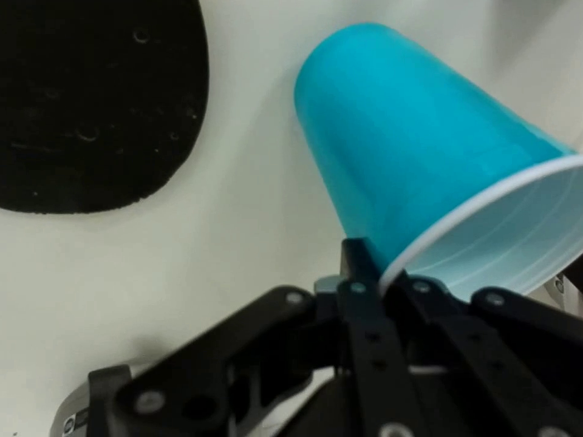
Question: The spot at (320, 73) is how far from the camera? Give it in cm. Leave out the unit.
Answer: 19.4

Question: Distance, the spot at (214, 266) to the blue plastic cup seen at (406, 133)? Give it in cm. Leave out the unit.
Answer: 17.8

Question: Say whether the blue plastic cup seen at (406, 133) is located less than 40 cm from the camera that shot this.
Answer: yes

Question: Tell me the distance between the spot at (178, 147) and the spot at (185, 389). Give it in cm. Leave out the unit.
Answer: 15.5

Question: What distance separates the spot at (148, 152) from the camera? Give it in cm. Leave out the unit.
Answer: 22.0

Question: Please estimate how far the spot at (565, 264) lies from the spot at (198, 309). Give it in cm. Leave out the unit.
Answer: 22.5

